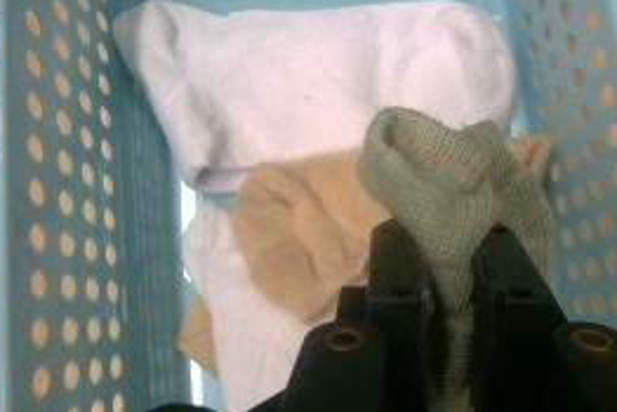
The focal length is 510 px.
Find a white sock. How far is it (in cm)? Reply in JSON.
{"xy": [269, 83], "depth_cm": 23.3}
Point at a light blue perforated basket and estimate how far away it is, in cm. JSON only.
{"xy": [85, 366], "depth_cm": 18.0}
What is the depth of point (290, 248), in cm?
21.0
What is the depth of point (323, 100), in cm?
23.5
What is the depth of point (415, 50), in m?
0.25
